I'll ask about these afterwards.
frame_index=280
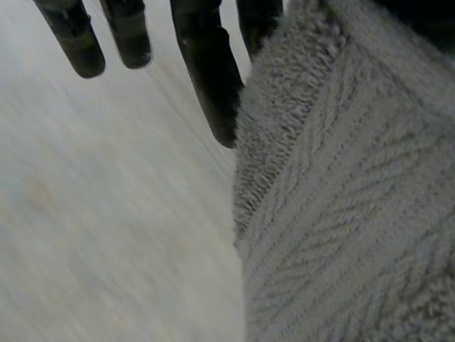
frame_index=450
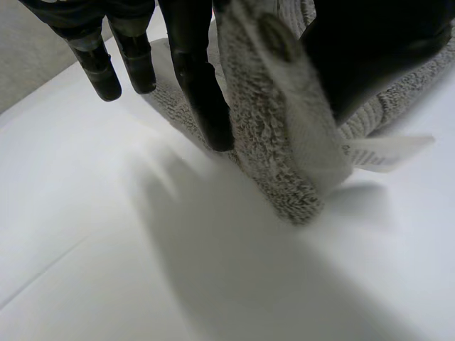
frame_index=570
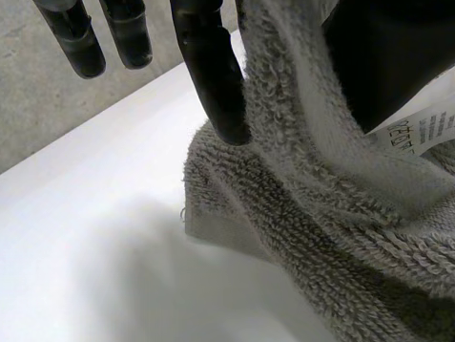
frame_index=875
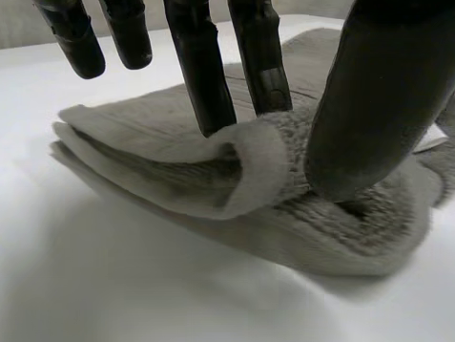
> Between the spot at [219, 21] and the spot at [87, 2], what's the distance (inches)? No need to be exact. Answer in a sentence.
The distance is about 11 inches.
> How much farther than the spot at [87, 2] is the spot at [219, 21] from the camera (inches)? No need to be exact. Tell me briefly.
Approximately 7 inches.
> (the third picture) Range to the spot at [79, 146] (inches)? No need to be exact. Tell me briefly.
About 19 inches from the camera.
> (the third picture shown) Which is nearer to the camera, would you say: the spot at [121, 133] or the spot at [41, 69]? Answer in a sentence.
The spot at [121, 133] is nearer the lens.
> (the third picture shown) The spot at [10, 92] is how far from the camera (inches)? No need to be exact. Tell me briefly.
Roughly 20 inches.
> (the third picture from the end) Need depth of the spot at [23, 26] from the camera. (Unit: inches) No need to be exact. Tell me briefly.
Estimated at 21 inches.
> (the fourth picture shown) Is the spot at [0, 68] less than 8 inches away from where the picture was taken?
no
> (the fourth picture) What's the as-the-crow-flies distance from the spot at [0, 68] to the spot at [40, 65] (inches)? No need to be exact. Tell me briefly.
Around 2 inches.
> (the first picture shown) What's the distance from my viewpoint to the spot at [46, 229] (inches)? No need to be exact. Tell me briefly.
Roughly 21 inches from the viewpoint.
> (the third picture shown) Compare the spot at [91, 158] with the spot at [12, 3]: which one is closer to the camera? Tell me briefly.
Closer: the spot at [91, 158]
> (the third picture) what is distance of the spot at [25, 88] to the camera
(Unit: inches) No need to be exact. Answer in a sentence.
The spot at [25, 88] sits about 21 inches away.
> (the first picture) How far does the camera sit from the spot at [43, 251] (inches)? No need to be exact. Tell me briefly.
Depth: 21 inches.
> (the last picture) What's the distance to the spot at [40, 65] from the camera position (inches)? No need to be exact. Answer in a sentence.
That's 19 inches.
